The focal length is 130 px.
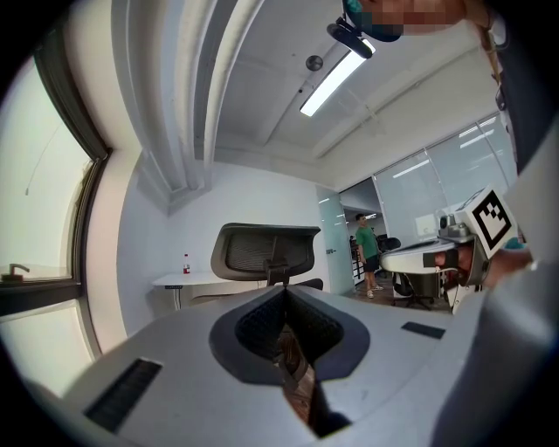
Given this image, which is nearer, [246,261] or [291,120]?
[246,261]

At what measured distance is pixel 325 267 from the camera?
2334 mm

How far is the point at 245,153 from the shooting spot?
2.376 m

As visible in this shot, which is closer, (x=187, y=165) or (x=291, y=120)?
(x=187, y=165)

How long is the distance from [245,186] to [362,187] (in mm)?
2631

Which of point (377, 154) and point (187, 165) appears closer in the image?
point (187, 165)

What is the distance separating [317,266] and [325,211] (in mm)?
1173

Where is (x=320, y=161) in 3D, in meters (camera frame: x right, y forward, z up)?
(1.104, 3.472, 1.744)

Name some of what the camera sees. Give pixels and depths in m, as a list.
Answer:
- white desk (189, 282): 0.883 m

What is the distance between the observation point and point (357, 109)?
1925mm

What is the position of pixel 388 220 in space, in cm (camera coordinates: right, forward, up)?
(202.5, 212.0, 3.3)

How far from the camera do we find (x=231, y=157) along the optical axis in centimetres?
220.7

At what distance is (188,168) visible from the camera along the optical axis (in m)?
1.174

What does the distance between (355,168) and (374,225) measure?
4.646 ft

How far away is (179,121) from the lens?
0.653 meters

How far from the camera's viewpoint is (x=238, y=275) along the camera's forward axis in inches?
13.26

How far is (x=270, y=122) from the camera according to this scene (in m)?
1.996

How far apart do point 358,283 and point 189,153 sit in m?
4.320
